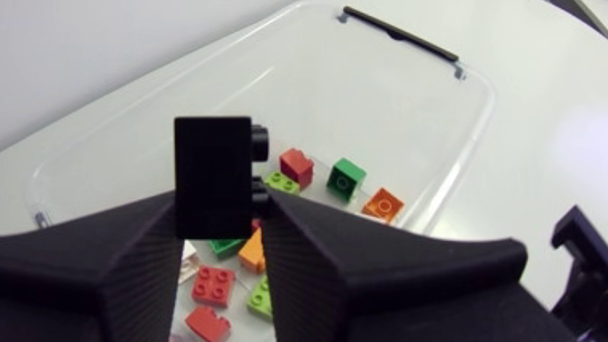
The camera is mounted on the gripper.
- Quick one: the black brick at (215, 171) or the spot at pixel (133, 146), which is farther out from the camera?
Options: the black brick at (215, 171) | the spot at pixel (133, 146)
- the spot at pixel (133, 146)
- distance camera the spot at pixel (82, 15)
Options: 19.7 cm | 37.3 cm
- 37.3 cm
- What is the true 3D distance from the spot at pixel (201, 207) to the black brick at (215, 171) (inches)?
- 0.4 in
